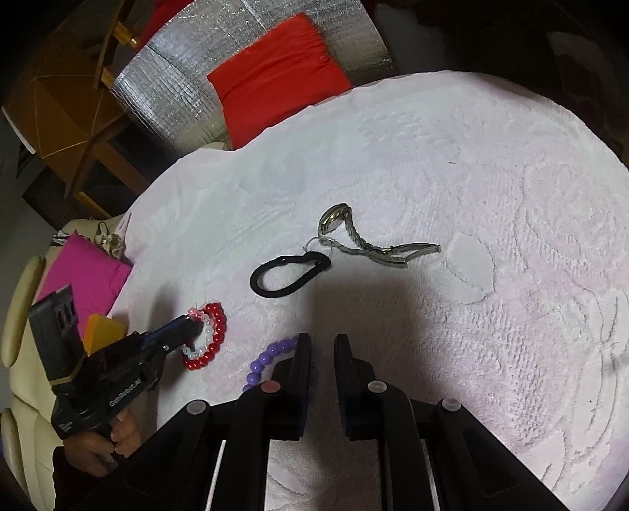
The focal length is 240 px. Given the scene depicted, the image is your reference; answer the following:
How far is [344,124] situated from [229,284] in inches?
10.38

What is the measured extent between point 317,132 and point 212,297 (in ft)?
0.904

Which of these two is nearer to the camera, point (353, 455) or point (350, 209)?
point (353, 455)

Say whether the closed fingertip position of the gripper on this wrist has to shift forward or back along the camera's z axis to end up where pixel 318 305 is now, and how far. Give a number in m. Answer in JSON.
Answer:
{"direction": "forward", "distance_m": 0.034}

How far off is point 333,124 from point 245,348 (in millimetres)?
322

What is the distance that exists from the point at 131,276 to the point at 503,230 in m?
0.699

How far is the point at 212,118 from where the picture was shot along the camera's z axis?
0.752 m

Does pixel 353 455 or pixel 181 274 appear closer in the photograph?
pixel 353 455

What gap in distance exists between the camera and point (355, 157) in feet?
0.759

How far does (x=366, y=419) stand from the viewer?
67mm

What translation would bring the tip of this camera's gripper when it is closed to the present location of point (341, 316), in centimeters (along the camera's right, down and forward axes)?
(1.3, -1.2, 2.3)

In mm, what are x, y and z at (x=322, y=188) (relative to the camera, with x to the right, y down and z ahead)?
(4, -88, 228)

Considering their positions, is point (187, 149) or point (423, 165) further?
point (187, 149)

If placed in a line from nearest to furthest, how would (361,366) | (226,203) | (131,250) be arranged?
(361,366), (226,203), (131,250)

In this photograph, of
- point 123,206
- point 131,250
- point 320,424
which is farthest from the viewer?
point 123,206

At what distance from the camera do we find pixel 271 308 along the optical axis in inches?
7.14

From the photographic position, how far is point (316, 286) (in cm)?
17.2

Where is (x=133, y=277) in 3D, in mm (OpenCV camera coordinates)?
(-442, 2, 454)

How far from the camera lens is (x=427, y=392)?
0.105 metres

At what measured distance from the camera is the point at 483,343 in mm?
103

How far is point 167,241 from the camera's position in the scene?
415mm

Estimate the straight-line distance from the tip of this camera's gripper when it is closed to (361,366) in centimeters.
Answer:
4.0

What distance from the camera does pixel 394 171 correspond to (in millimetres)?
194

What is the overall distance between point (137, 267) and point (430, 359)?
0.653 meters

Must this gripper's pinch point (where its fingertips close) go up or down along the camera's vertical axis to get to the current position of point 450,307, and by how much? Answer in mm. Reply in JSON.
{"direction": "up", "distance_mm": 19}

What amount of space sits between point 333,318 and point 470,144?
0.202 metres

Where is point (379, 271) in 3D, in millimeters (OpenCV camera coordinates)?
(40, -3, 156)
